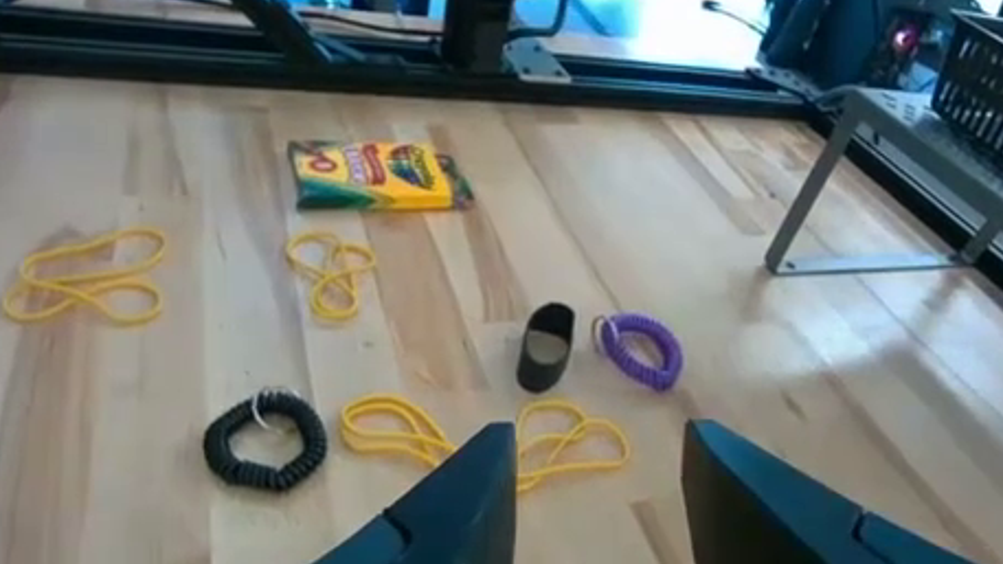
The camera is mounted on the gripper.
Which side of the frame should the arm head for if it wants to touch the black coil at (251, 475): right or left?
left

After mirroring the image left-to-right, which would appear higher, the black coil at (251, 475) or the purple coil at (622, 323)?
the purple coil

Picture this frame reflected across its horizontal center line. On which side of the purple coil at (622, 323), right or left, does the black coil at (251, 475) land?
left

